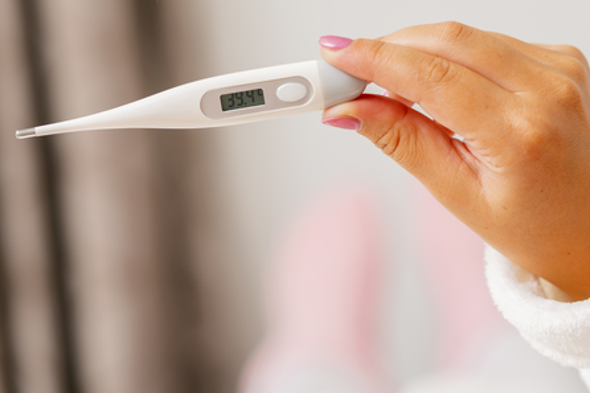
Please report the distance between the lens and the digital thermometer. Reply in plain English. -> The distance between the lens and the digital thermometer is 239 mm.
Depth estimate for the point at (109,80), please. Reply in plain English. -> The distance from the camera to the point at (109,80) is 338 mm.
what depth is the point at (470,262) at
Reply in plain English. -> The camera is separated from the point at (470,262) by 352 mm.
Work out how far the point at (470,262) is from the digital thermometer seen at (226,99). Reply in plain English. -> From the point at (470,262) to the digital thermometer seen at (226,99) it is 173 mm.
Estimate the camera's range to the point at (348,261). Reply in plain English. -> In camera coordinates, the point at (348,261) has a depth of 353 mm.
